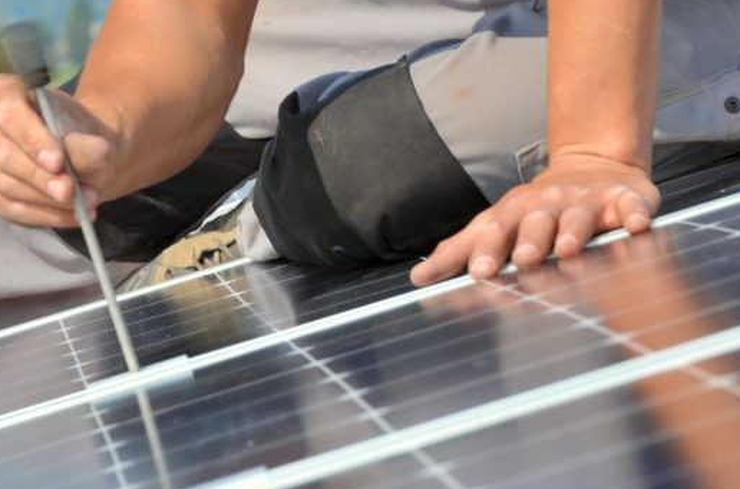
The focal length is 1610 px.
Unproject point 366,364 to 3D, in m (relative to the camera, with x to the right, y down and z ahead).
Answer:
(0.00, 0.12, 1.63)

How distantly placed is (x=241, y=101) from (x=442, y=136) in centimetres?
94

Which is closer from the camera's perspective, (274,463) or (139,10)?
(274,463)

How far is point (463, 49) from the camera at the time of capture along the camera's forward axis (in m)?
2.48

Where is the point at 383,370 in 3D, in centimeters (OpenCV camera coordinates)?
(1, 12, 157)

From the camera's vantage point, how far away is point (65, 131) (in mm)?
2279

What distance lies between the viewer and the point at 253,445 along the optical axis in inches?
55.6

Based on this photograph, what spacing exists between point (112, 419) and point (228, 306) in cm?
66

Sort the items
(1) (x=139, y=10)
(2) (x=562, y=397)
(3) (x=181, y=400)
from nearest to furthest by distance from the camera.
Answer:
(2) (x=562, y=397)
(3) (x=181, y=400)
(1) (x=139, y=10)

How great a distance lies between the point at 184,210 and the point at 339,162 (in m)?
0.85

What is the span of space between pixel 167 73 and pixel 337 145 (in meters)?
0.41

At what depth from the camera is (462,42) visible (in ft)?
8.33

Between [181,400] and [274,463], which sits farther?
[181,400]

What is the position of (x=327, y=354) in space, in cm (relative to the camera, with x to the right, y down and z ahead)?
(-5, 12, 173)

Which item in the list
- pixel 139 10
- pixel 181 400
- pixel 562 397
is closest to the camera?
pixel 562 397

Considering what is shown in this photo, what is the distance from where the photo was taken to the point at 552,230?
1.93 m

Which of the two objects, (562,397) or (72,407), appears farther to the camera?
(72,407)

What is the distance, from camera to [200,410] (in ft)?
5.29

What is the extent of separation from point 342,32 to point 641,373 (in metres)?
2.01

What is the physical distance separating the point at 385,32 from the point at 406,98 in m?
0.73

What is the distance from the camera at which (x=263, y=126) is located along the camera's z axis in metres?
3.27

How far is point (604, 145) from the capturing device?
6.73ft

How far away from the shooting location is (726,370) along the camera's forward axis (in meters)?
1.24
